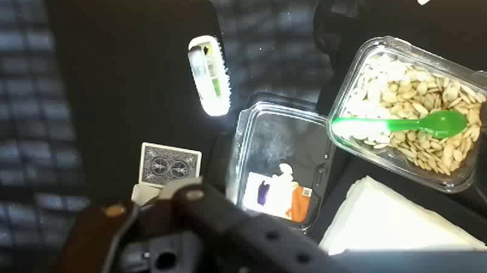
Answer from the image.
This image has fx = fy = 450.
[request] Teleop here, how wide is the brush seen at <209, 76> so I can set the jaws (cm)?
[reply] 4.7 cm
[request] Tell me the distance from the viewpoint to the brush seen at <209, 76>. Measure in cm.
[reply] 53.9 cm
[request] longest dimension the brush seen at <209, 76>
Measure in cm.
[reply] 10.3 cm
